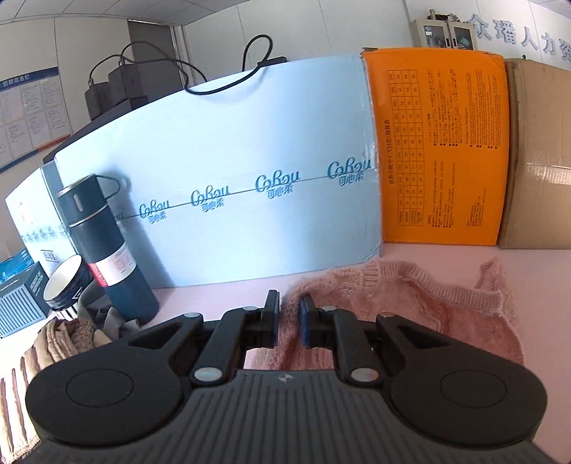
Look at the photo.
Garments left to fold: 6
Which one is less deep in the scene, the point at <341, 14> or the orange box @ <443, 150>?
The orange box @ <443, 150>.
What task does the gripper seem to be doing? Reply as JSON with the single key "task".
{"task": "handling or folding a pink knitted garment"}
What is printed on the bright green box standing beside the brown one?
The box beside the brown one is orange, not green, and it has rows of dark printing on it.
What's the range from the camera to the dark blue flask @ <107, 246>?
About 0.292 m.
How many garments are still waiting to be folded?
6 garments
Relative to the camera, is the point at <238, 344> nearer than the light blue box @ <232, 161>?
Yes.
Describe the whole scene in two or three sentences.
A black two-fingered gripper is over a pink knitted garment lying on a pale surface. Behind it stand a long light blue box, an orange box and a brown box. A dark flask with a looped handle and some striped fabric are on the left.
